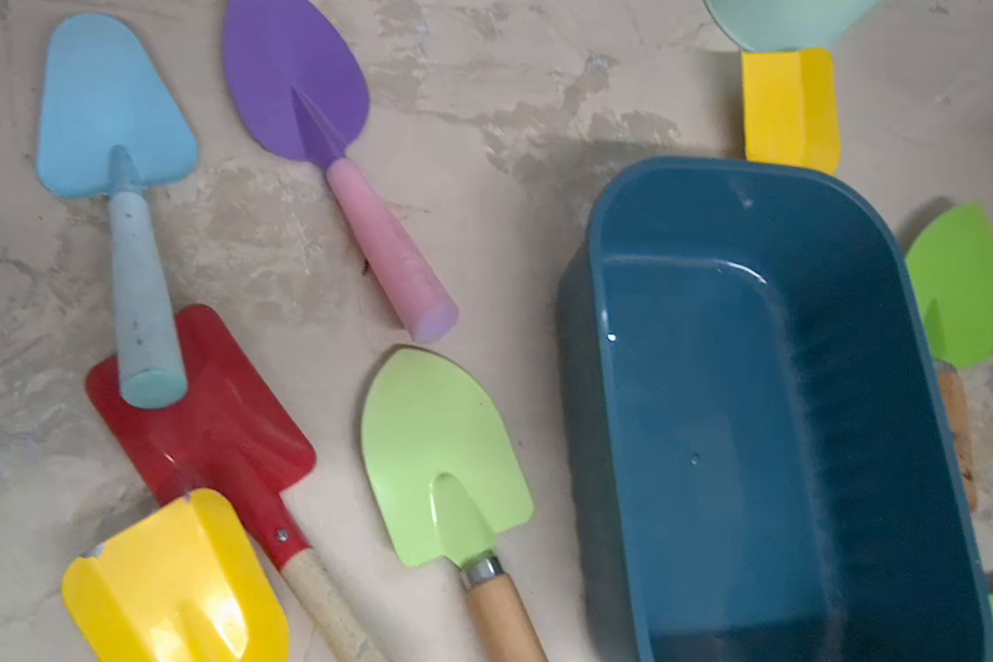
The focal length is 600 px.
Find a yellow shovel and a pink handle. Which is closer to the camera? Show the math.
Yellow shovel: pixel (167, 595), depth ~ 24.3 cm
Pink handle: pixel (424, 307), depth ~ 27.5 cm
Comparison: 24.3 < 27.5
Answer: yellow shovel
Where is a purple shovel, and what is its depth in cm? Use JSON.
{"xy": [292, 75], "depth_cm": 32.0}
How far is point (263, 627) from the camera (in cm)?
25.2
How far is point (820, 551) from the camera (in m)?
0.314
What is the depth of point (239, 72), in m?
0.311
